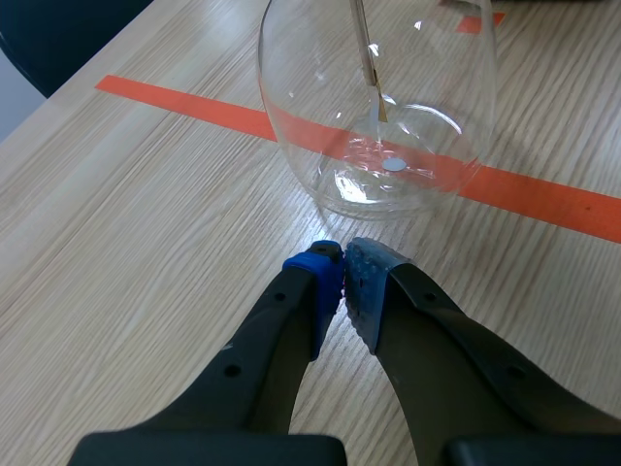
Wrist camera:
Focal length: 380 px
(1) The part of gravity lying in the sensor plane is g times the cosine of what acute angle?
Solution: 52 degrees
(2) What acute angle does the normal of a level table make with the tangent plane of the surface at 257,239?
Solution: 90 degrees
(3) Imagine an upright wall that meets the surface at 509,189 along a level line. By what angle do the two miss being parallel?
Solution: 89 degrees
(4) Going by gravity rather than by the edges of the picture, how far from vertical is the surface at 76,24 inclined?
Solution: 40 degrees
